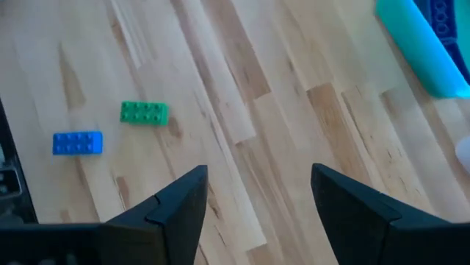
- the green block at pixel column 144, row 112 distance along gripper axis (inches): 9.2
- the blue block at pixel column 77, row 143 lateral displacement from the fingertips (inches): left by 9.7
- lateral correction for the green block at pixel column 144, row 112 (inches): left by 5.9
- forward end effector travel left to the blue block at pixel column 77, row 143 (inches): 8.6
